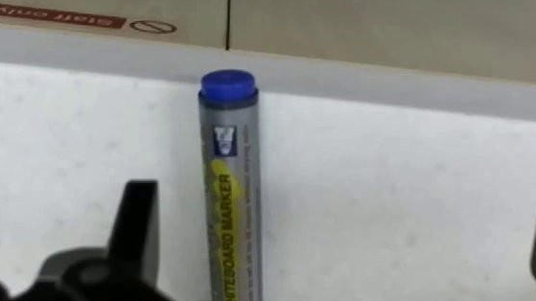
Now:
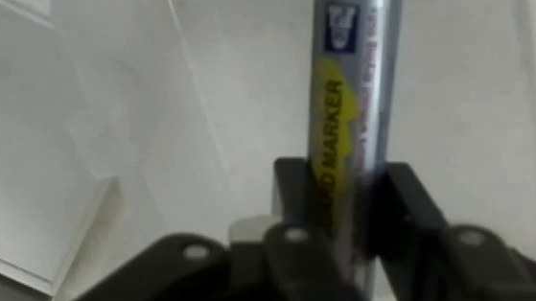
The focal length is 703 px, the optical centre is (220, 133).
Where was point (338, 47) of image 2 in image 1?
moved
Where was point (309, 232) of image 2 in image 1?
on the gripper
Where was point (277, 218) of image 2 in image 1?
on the gripper
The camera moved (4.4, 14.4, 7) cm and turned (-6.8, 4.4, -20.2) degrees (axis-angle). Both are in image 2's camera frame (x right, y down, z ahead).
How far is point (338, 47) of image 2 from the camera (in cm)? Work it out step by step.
Same point in image 1: it moved, so can't triangulate
Depth by eye ~ 14.6 cm
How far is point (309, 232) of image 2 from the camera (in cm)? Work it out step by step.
Same point in image 1: it moves with the camera, so can't triangulate
Depth by eye ~ 12.9 cm
